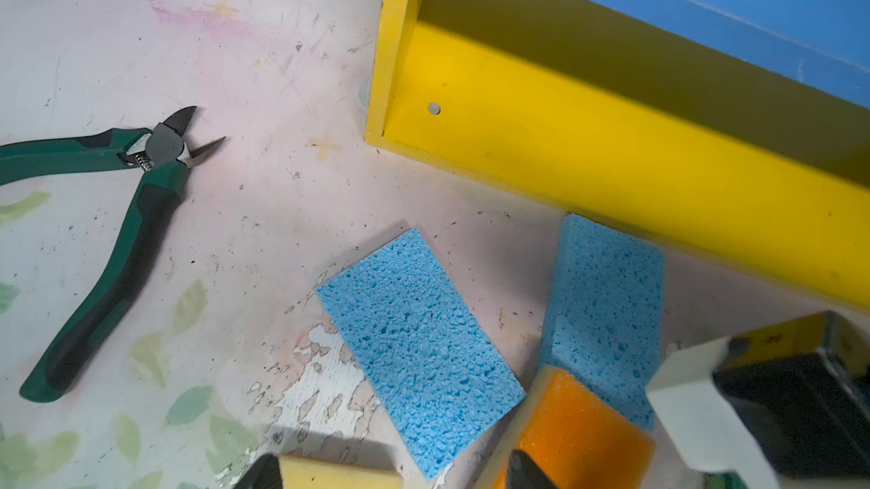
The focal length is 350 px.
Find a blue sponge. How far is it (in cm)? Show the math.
Pixel: (446, 386)
Opposite edges: (372, 384), (475, 319)
Span in pixels = √((475 - 372)² + (384 - 319)²) = 122 px
True span ≈ 7.4 cm
Depth = focal length × true span / span in pixels = 350 × 7.4 / 122 = 21.2 cm
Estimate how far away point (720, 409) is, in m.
0.088
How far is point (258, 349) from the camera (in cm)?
21.3
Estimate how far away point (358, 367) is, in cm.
21.9
